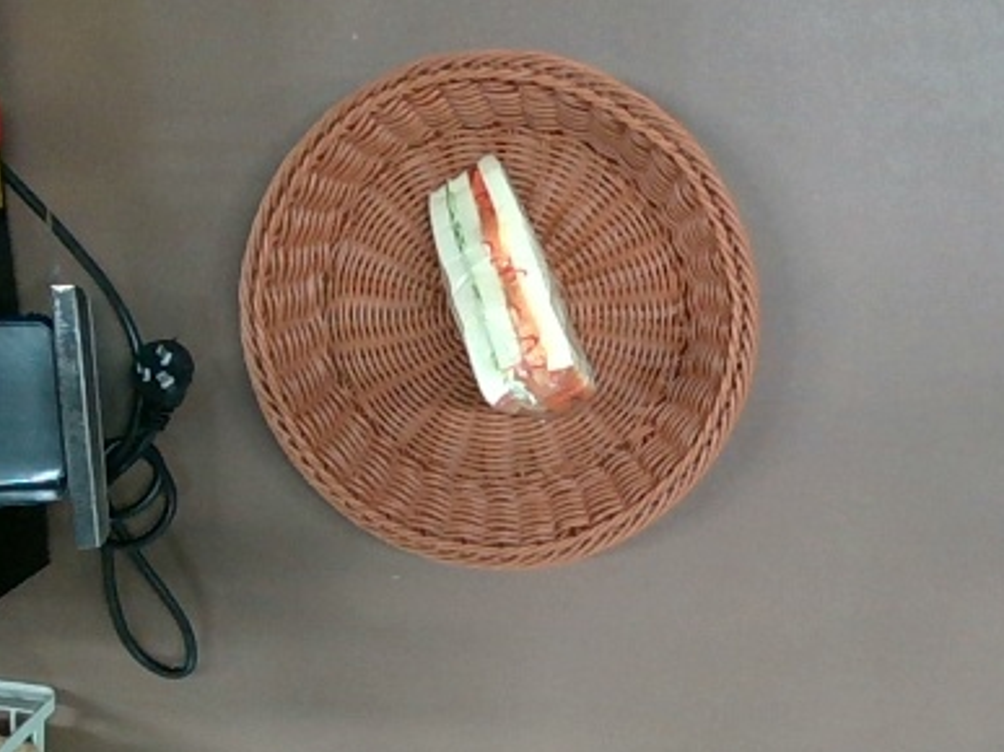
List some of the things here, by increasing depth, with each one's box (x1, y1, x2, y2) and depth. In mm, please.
1. wrapped sandwich: [428, 156, 592, 412], 512 mm
2. round wicker basket: [239, 52, 758, 568], 613 mm

